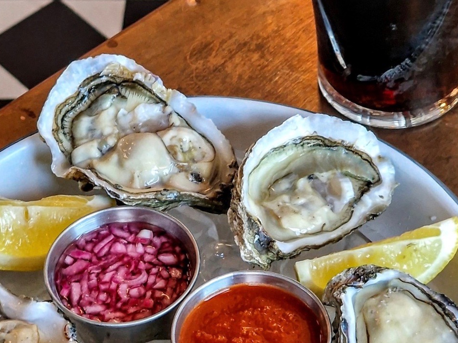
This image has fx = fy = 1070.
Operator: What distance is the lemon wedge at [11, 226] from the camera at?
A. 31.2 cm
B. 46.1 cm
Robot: B. 46.1 cm
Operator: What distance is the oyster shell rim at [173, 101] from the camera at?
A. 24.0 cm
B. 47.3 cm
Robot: B. 47.3 cm
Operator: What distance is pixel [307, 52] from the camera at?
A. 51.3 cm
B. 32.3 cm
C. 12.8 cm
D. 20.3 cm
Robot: A. 51.3 cm
